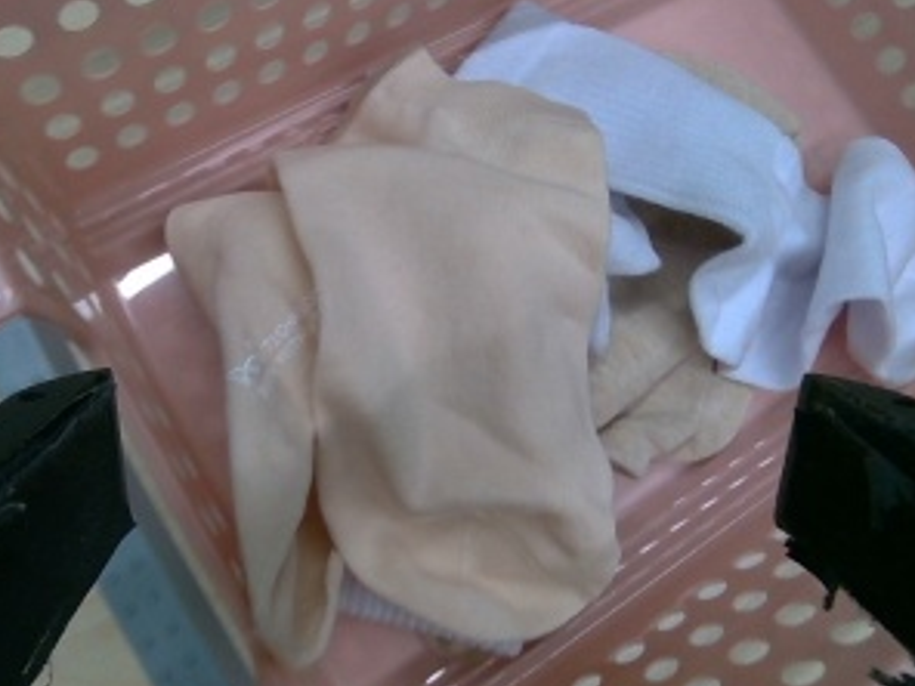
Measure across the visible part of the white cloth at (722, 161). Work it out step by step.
True size: about 14.9 cm
Opposite edges: (608, 35), (914, 375)
Size in the image = sqrt((914 - 608)^2 + (375 - 35)^2) = 457 px
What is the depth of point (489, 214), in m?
0.163
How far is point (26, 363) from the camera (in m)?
0.116
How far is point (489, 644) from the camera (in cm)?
17.6
